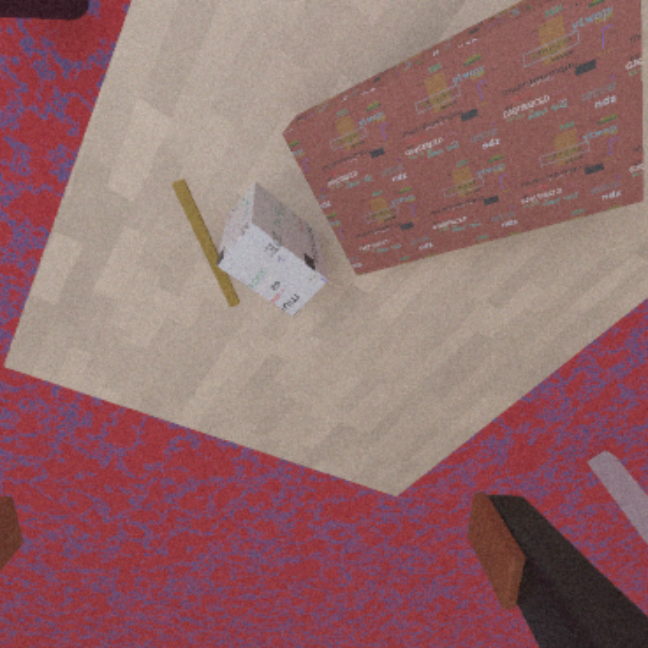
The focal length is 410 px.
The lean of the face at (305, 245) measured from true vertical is 0°.
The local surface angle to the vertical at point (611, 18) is 69°.
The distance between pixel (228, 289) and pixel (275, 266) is 14.3 centimetres.
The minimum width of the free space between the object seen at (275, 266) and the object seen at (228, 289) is 2.5 centimetres.
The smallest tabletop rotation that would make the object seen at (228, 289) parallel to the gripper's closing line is 74°.
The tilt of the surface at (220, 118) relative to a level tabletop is 0°.
